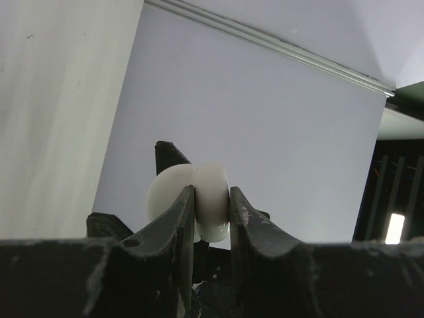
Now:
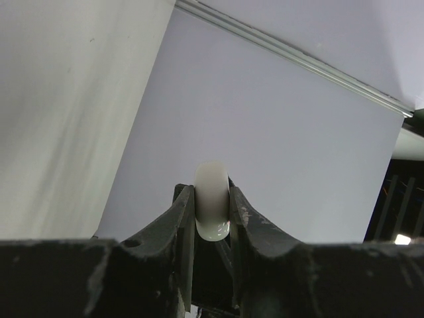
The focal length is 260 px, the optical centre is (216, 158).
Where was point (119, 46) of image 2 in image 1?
[74, 44]
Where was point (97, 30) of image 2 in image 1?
[35, 25]
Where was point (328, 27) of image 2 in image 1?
[301, 12]
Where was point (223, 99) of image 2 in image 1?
[203, 93]
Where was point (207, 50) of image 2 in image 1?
[182, 44]
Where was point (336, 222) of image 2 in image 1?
[328, 207]
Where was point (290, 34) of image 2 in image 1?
[265, 22]
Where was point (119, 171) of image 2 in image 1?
[103, 176]
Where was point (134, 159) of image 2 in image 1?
[118, 161]
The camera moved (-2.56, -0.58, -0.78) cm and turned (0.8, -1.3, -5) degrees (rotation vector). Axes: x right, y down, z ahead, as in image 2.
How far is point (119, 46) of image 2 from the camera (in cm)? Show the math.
Same point in image 1: (74, 44)
Lens distortion: small
Corrected for the turn = (74, 44) rotated by (-0.8, 1.3, 5) degrees = (92, 38)
Disparity in x = 92 - 119 = -27 px
Pixels from centre = 92 - 216 = -124 px
Depth = (focal length × move right - pixels from centre × move ahead) / disparity = (260 × (-2.56) - (-124) × (-0.78)) / (-27) = (-665.6 - 96.72) / (-27) = -762.32 / (-27) = 28.2 cm
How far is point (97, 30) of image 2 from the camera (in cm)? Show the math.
Same point in image 1: (35, 25)
Lens distortion: small
Corrected for the turn = (35, 25) rotated by (-0.8, 1.3, 5) degrees = (57, 17)
Disparity in x = 57 - 97 = -40 px
Pixels from centre = 57 - 216 = -159 px
Depth = (focal length × move right - pixels from centre × move ahead) / disparity = (260 × (-2.56) - (-159) × (-0.78)) / (-40) = (-665.6 - 124.02) / (-40) = -789.62 / (-40) = 19.7 cm
